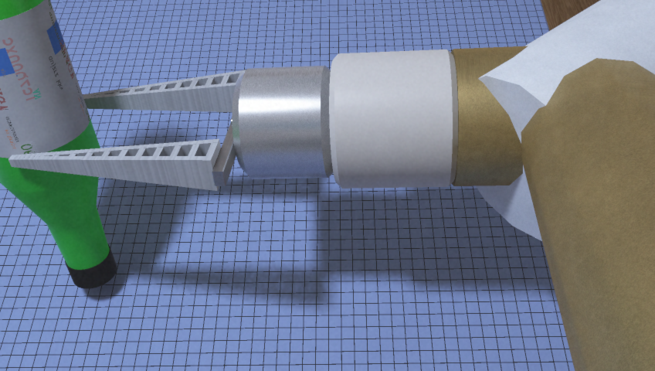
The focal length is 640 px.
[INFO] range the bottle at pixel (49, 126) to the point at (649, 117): 29.1 centimeters
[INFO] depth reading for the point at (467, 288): 44.0 centimeters
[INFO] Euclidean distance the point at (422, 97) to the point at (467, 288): 17.7 centimeters
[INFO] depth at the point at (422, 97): 31.5 centimeters
